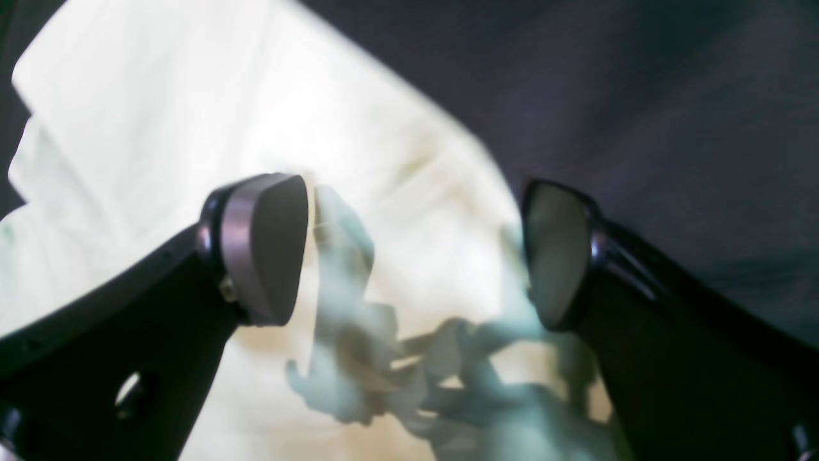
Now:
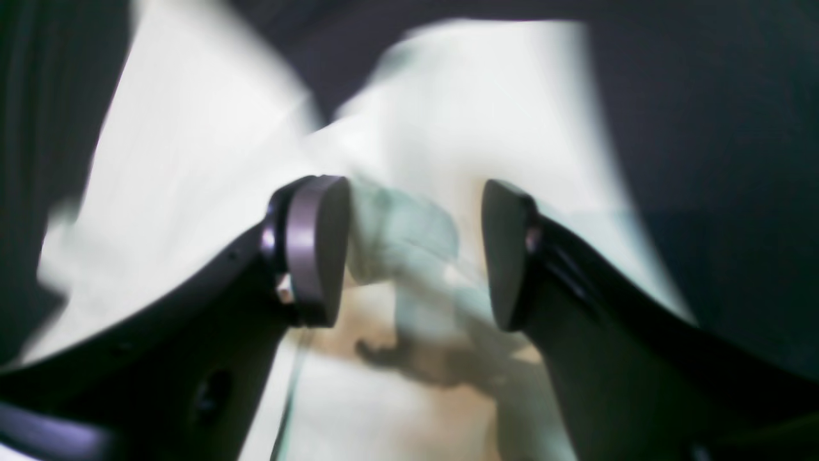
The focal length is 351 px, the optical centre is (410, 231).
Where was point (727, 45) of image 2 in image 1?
out of view
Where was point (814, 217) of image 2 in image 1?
out of view
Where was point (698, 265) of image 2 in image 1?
out of view
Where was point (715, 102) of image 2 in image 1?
out of view
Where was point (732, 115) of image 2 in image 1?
out of view
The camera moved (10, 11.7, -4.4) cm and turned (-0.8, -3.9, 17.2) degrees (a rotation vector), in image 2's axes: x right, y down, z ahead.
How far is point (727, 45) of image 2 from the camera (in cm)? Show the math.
In image 1: out of view, so can't triangulate
Depth ≈ 11.6 cm
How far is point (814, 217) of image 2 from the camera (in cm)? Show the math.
In image 1: out of view, so can't triangulate
Depth ≈ 11.8 cm
